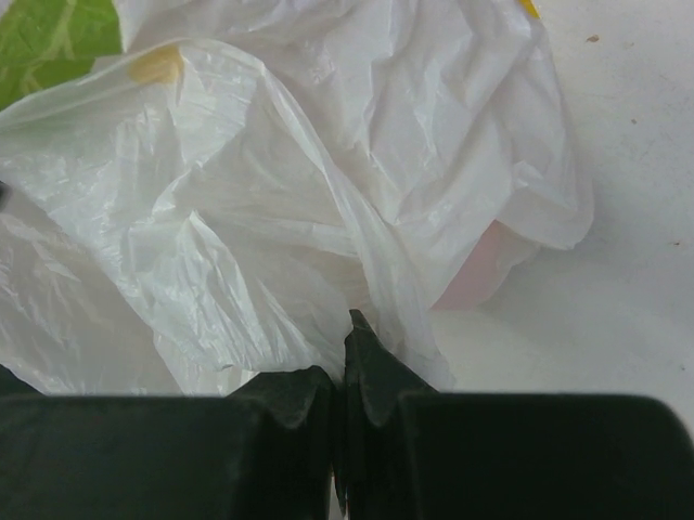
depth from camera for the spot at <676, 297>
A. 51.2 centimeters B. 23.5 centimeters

B.

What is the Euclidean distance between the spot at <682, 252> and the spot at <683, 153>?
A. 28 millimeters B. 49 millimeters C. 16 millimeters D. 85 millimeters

B.

